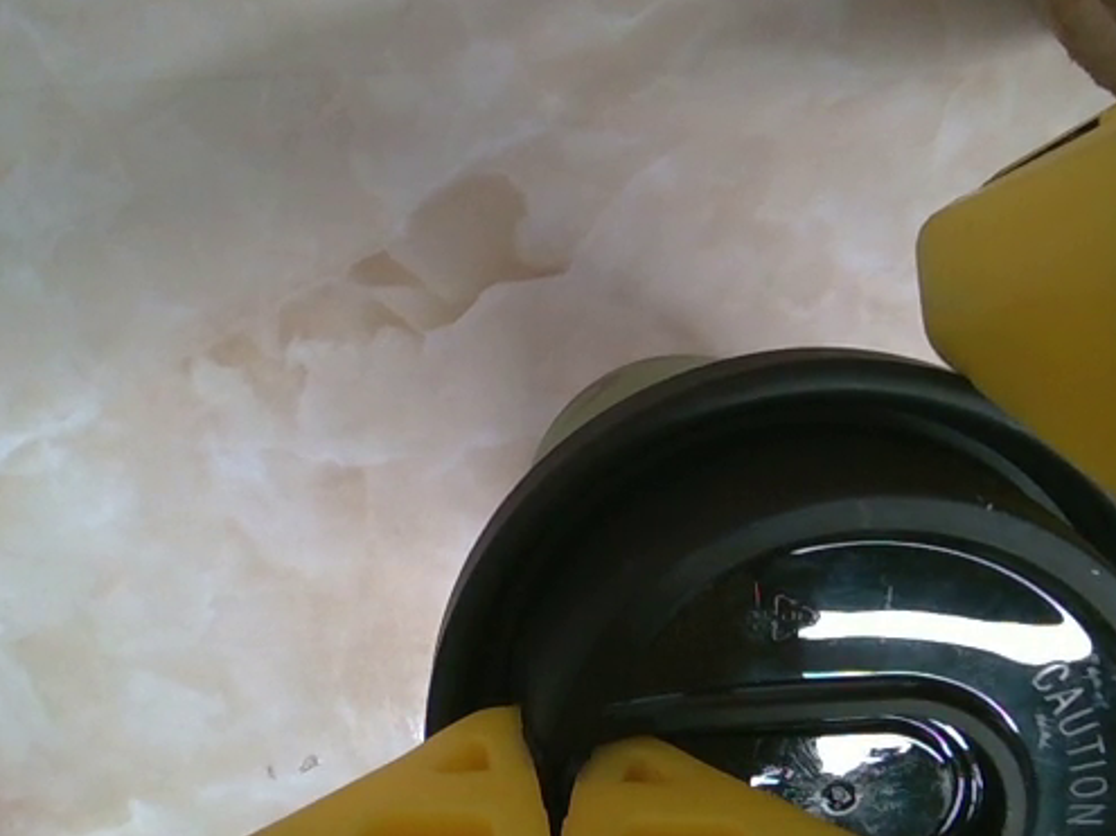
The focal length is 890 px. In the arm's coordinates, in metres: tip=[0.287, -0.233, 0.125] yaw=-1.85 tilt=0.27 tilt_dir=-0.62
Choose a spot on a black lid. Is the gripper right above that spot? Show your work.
Black lid: at (839, 575)
Spot straight below the gripper: (515, 496)
Offset right in the image ≈ 0.025 m
Offset up in the image ≈ 0.024 m, after correcting for the viewing angle (in raw pixels, the point is below the landing spot)
Image right, in the arm's axes = (cos(yaw), sin(yaw)) = (cos(-1.85), sin(-1.85)) = (-0.276, -0.961)
Image up, in the arm's axes = (-sin(yaw), cos(yaw)) = (0.961, -0.276)
Move = offset right × image right + offset up × image up = 0.025 × (-0.276, -0.961) + 0.024 × (0.961, -0.276) = (0.016, -0.031) m
Goal = tip + move = (0.287, -0.233) + (0.016, -0.031) = (0.303, -0.264) m
Length of the move = √(0.016² + (-0.031)²) = 0.035 m
Lined up (within 0.02 m)? 0.035 ≥ 0.02, so no
